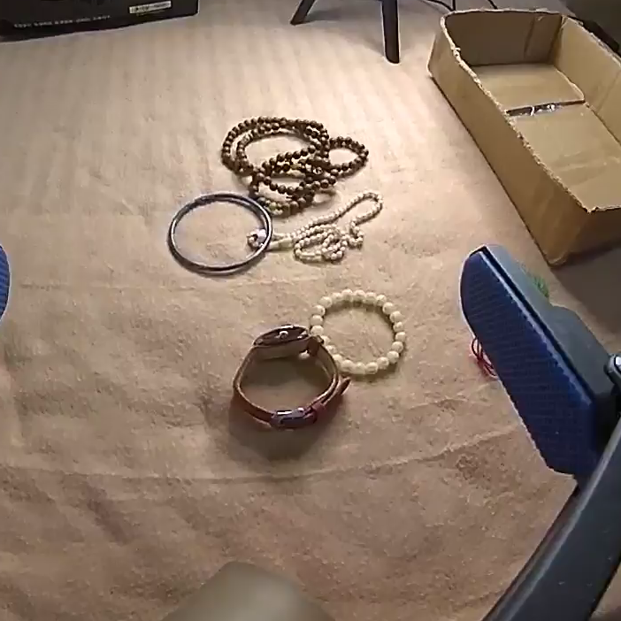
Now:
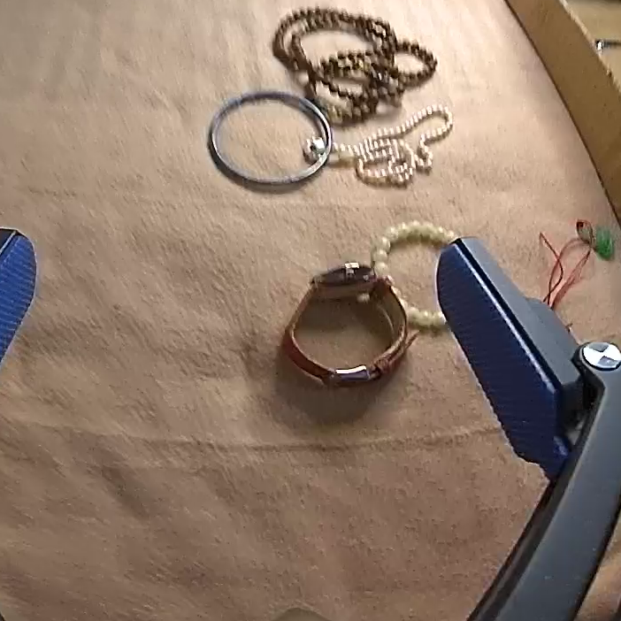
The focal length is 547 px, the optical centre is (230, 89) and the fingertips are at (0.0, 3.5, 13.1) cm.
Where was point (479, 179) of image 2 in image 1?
[408, 247]
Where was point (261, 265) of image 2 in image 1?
[214, 334]
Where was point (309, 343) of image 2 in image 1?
[257, 394]
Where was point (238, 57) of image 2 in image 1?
[191, 167]
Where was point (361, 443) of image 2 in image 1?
[307, 474]
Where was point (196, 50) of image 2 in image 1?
[156, 164]
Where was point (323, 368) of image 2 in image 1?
[267, 412]
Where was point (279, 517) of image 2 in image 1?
[239, 537]
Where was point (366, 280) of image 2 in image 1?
[300, 340]
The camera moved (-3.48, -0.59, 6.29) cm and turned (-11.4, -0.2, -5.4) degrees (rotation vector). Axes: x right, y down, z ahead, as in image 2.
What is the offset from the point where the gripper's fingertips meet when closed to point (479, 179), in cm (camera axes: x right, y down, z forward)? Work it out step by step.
Match in image 1: (408, 247)
Lens distortion: too large to triangulate
Estimated depth ≈ 30.6 cm
Right of the camera ≈ 15.2 cm
Down from the camera ≈ 5.5 cm
Offset = (right, down, depth) − fingertips = (15.2, 5.5, 30.6) − (0.0, 3.5, 13.1) = (15.2, 2.0, 17.5) cm
Is that point where the fingertips would close? no
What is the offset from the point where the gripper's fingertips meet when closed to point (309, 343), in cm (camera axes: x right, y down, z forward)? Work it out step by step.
Match in image 1: (257, 394)
Lens distortion: too large to triangulate
Estimated depth ≈ 23.7 cm
Right of the camera ≈ 3.8 cm
Down from the camera ≈ 12.0 cm
Offset = (right, down, depth) − fingertips = (3.8, 12.0, 23.7) − (0.0, 3.5, 13.1) = (3.8, 8.5, 10.6) cm
Is that point where the fingertips would close? no
